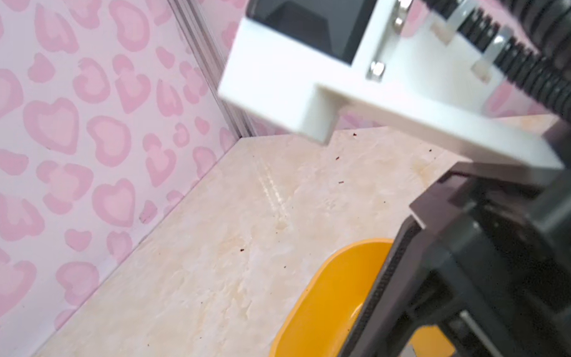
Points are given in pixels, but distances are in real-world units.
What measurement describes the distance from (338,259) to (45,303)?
450 millimetres

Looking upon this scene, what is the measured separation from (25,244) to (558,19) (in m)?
0.673

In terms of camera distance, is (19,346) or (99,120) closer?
(19,346)

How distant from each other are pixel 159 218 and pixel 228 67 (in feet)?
2.269

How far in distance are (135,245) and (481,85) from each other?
69.4 centimetres

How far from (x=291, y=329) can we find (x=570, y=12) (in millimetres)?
315

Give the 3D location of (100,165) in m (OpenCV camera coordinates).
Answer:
(-0.272, -0.012, 0.702)

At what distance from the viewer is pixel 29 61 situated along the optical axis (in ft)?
2.104

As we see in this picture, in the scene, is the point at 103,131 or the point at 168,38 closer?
the point at 103,131

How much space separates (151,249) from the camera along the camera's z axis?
67.2 cm

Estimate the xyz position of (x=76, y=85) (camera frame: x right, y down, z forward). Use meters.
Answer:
(-0.290, -0.118, 0.684)

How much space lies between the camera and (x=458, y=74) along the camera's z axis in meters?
0.120

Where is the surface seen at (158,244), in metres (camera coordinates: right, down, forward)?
(-0.189, 0.099, 0.680)

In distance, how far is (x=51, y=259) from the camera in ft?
2.091

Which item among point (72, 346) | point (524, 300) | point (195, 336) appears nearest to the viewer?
point (524, 300)

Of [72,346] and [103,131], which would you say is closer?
[72,346]

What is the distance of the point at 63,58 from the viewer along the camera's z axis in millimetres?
674

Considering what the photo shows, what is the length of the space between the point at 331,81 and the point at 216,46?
0.786m

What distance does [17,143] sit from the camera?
0.622 m

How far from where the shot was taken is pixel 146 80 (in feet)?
2.541

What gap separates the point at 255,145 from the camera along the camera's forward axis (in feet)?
2.725

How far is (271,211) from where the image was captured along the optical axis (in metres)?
0.625

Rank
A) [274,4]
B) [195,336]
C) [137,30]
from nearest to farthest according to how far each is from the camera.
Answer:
[274,4] → [195,336] → [137,30]
